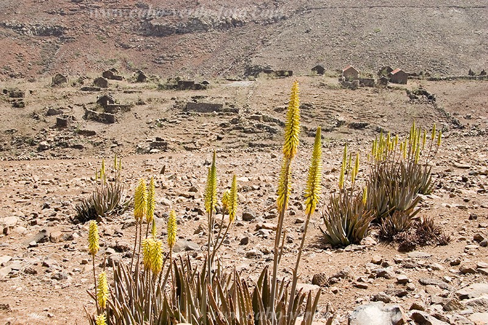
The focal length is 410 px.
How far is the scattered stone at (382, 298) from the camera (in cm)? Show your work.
Endpoints: (372, 297), (391, 300)
Actual size ≈ 17.7 cm
Size in the image = √((391 − 372)² + (300 − 297)²) = 19 px
Depth = focal length × actual size / size in the image = 410 × 17.7 / 19 = 381.9 cm
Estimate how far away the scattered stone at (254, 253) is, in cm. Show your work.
Endpoints: (245, 254), (262, 252)
Actual size ≈ 22.7 cm
Size in the image = √((262 − 245)² + (254 − 252)²) = 17 px
Depth = focal length × actual size / size in the image = 410 × 22.7 / 17 = 547.5 cm
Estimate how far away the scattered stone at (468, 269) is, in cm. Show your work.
Endpoints: (459, 270), (475, 270)
Actual size ≈ 17.5 cm
Size in the image = 475 − 459 = 16 px
Depth = focal length × actual size / size in the image = 410 × 17.5 / 16 = 448.4 cm
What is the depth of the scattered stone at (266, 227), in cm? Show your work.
Endpoints: (255, 226), (276, 227)
Actual size ≈ 33.7 cm
Size in the image = √((276 − 255)² + (227 − 226)²) = 21 px
Depth = focal length × actual size / size in the image = 410 × 33.7 / 21 = 658.0 cm
